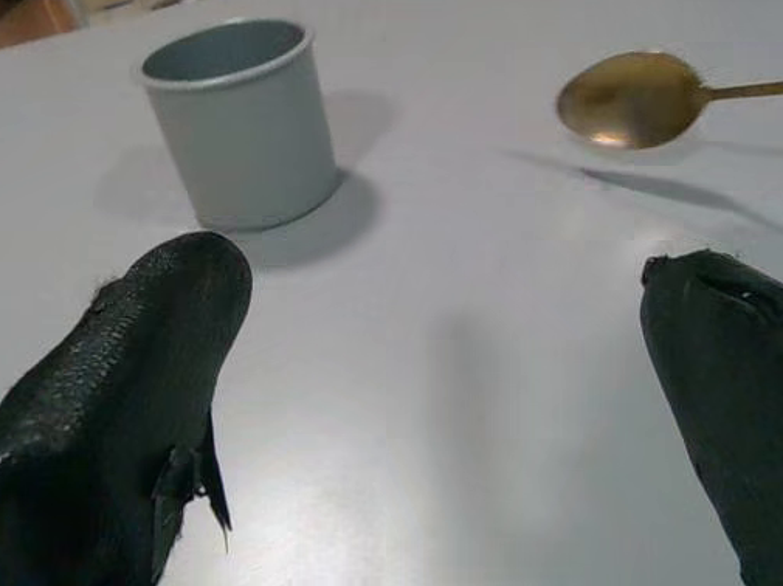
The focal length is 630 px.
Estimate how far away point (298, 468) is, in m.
0.201
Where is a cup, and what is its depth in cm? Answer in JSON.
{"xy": [233, 87], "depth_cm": 25.9}
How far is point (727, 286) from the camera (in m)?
0.081
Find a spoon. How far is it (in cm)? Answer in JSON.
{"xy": [636, 99], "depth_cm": 25.1}
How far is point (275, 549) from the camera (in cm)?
18.1
